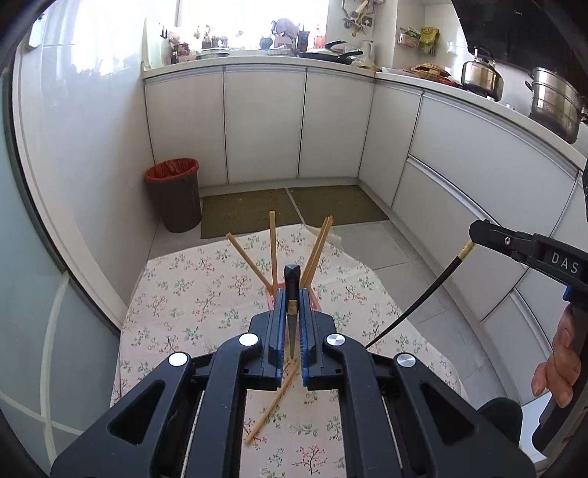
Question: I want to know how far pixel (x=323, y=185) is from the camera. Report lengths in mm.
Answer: 1408

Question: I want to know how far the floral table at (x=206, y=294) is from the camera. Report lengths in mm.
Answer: 462

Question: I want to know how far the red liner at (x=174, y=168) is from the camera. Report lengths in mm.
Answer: 971

